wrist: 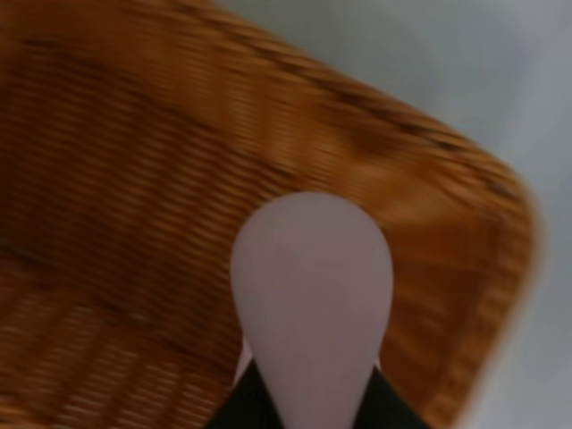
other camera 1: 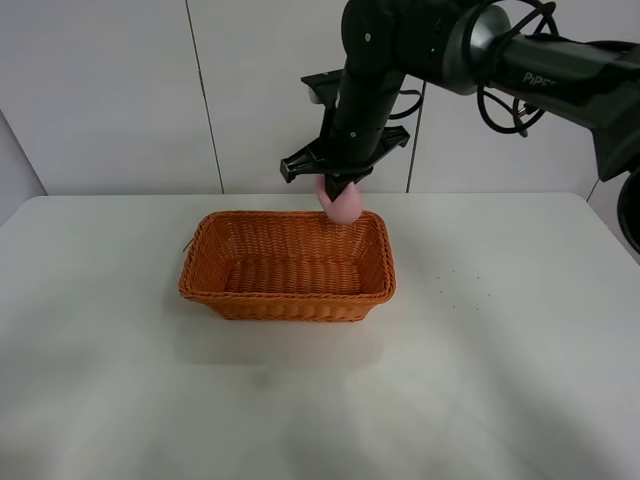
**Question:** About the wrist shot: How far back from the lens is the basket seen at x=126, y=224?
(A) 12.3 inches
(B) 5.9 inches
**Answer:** A

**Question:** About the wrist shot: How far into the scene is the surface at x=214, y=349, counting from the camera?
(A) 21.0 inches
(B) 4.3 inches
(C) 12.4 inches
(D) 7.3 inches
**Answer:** C

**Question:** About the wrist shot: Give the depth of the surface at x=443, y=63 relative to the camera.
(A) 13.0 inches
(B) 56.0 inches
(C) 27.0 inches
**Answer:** A

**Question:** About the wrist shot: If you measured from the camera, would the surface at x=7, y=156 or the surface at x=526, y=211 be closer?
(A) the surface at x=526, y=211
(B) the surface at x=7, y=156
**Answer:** A

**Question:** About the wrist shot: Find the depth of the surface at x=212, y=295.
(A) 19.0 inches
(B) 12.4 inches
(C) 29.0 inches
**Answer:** B

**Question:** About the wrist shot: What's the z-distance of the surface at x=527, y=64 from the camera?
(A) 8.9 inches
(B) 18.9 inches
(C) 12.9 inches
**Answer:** C

